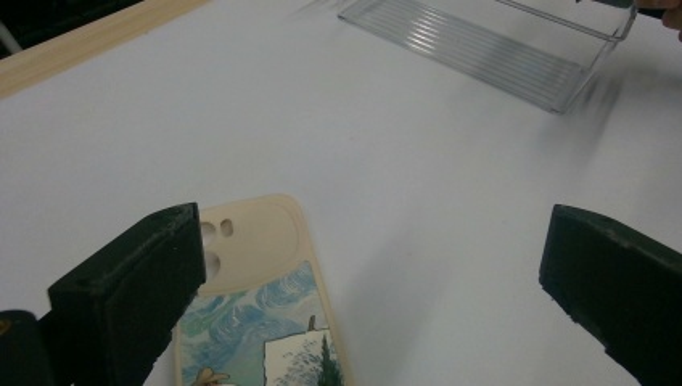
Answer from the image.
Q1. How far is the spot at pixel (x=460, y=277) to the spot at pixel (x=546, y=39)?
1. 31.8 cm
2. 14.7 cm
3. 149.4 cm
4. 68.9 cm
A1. 1

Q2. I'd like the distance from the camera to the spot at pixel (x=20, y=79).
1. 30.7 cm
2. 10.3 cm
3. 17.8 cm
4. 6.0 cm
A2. 1

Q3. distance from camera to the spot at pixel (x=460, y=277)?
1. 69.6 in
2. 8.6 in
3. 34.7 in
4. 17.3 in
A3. 2

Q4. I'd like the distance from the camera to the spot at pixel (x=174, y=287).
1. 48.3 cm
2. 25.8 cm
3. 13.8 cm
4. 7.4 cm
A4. 4

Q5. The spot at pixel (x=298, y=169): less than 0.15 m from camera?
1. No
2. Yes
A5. 1

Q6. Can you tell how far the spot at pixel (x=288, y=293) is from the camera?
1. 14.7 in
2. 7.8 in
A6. 2

